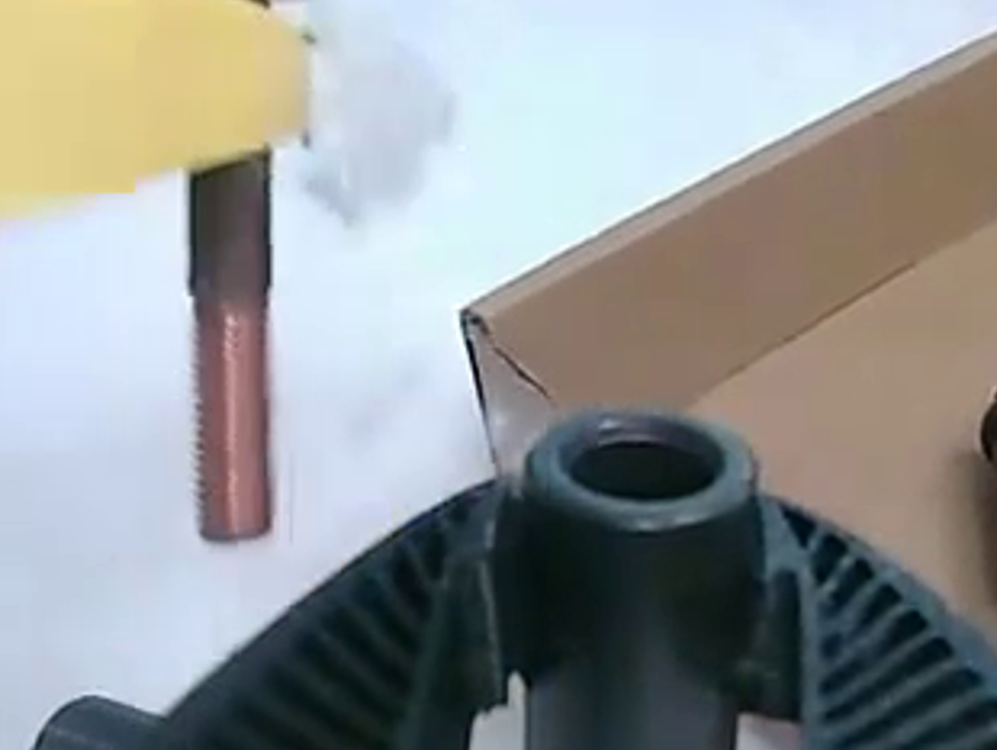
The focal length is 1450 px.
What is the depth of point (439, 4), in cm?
45.0
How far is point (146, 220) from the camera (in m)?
0.36
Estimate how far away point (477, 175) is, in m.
0.36
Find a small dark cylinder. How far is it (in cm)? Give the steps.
Pixel: (638, 519)
Opposite edges: (529, 645), (744, 645)
Size in the image = 744 - 529 = 215 px
Actual size ≈ 1.8 cm
Depth = focal length × actual size / size in the image = 1450 × 1.8 / 215 = 12.1 cm
